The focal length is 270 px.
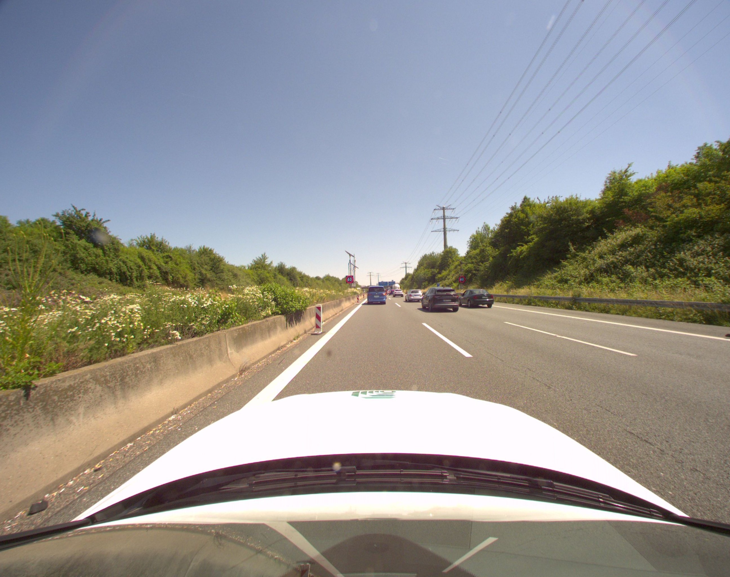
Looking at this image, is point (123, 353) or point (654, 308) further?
point (654, 308)

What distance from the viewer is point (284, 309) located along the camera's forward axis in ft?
26.8

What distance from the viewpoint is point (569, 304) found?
18.1m

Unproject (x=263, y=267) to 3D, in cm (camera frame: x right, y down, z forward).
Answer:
(-2648, -480, 6769)

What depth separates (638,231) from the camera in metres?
19.7

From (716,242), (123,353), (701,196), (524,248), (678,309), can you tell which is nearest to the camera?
(123,353)

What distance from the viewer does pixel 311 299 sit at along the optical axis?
12.3 m

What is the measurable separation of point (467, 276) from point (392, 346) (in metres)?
48.1

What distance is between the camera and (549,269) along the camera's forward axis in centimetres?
3083

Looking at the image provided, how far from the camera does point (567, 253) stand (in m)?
28.8

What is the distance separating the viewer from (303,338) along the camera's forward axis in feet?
28.0

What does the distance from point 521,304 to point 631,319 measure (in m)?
10.8

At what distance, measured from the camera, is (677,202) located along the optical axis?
18.0 meters

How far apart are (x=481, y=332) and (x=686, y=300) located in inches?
380

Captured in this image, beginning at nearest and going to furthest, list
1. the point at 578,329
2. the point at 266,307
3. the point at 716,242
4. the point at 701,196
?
the point at 266,307
the point at 578,329
the point at 716,242
the point at 701,196

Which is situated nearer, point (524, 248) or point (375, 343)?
point (375, 343)

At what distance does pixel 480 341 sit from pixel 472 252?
53.0 meters

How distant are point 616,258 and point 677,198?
7832mm

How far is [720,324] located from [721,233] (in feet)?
35.9

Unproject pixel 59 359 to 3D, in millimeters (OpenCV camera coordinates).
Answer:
(-2974, 688, 2618)

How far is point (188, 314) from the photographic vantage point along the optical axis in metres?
4.75

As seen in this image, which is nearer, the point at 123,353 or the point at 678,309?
the point at 123,353

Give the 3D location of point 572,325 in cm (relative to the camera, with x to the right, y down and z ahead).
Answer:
(767, 143, 1034)
